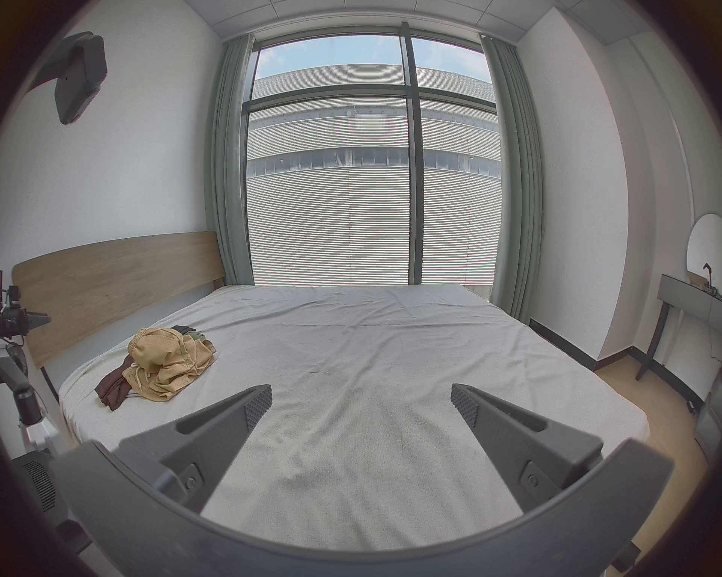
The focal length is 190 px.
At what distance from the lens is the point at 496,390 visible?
1.332ft

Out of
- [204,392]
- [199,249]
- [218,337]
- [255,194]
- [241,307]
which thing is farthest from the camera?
[255,194]

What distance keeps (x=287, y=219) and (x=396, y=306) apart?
114.0 centimetres

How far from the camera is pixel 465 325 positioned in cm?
78.5

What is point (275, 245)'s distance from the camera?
154.5cm

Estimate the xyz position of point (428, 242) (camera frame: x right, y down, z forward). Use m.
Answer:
(0.535, -0.359, 1.454)

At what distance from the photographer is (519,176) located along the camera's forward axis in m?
1.14

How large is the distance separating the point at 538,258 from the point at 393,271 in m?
1.27

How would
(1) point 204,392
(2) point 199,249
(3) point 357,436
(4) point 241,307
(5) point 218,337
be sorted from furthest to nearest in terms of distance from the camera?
(2) point 199,249
(4) point 241,307
(5) point 218,337
(1) point 204,392
(3) point 357,436

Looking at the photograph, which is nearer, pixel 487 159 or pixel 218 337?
pixel 218 337

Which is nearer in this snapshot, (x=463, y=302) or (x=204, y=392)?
(x=204, y=392)

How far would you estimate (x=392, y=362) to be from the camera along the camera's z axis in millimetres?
575

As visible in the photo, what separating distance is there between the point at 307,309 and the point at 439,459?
877 millimetres

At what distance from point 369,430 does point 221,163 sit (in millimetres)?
1903

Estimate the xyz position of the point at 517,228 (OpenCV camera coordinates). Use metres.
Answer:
(1.243, -0.480, 1.248)

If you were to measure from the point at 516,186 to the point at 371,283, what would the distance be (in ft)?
4.73

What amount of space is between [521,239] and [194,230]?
8.576ft

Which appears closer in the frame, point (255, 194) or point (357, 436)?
point (357, 436)

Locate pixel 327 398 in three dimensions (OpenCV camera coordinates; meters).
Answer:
(-0.082, 0.271, 0.443)

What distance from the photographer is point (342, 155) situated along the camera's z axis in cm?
138.1

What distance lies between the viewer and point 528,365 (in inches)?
18.82

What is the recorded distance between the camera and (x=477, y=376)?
468mm

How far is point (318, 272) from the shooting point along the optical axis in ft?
5.27
